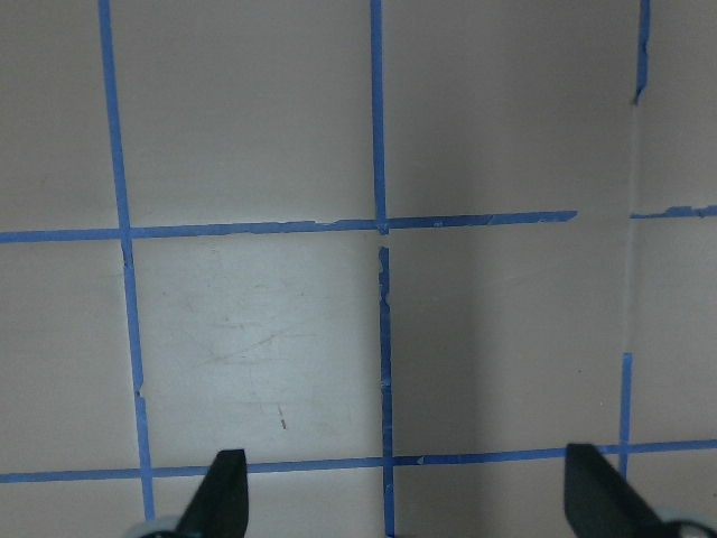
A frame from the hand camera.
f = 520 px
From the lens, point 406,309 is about 49.9 cm away.
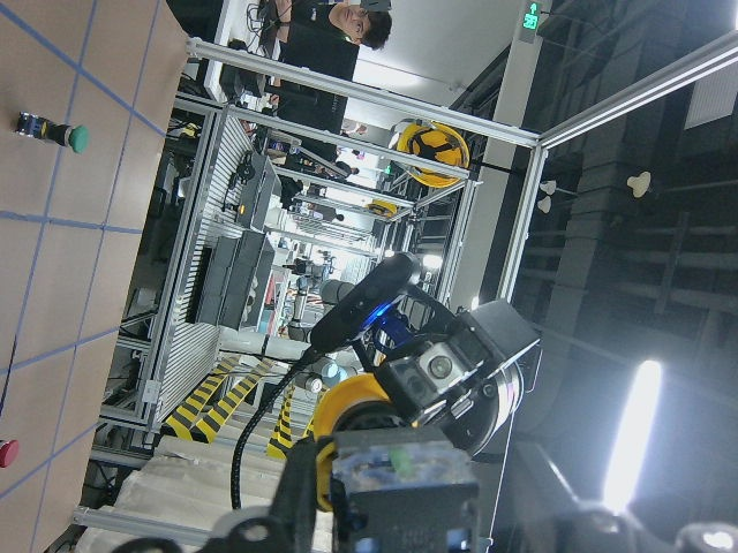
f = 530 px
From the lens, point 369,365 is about 34.3 cm away.
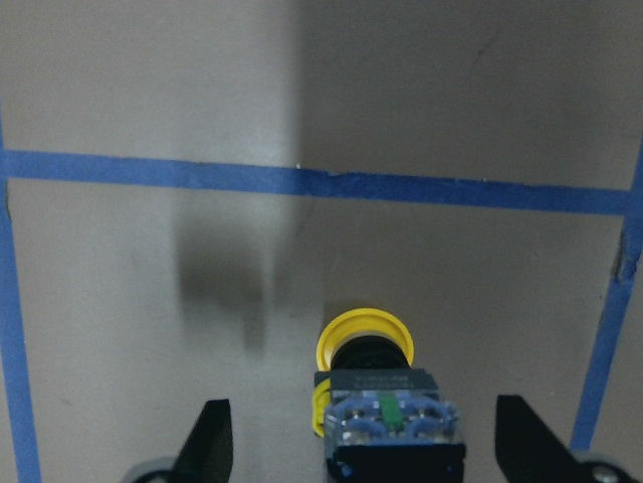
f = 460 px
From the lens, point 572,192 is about 18.0 cm away.
